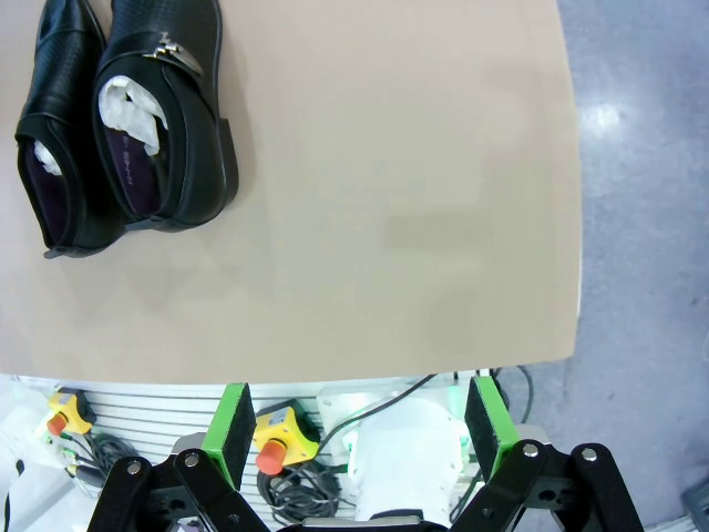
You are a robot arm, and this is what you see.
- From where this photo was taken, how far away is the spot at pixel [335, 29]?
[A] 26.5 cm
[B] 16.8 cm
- [A] 26.5 cm
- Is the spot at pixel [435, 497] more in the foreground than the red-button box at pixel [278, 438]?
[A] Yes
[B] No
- [A] Yes
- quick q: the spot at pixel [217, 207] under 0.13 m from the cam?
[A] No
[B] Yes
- [A] No
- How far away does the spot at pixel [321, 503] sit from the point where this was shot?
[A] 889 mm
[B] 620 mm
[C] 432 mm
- [B] 620 mm
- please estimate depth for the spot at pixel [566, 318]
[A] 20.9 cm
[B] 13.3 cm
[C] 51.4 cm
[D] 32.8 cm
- [D] 32.8 cm
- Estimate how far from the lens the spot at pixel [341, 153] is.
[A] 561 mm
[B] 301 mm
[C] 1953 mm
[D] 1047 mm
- [B] 301 mm
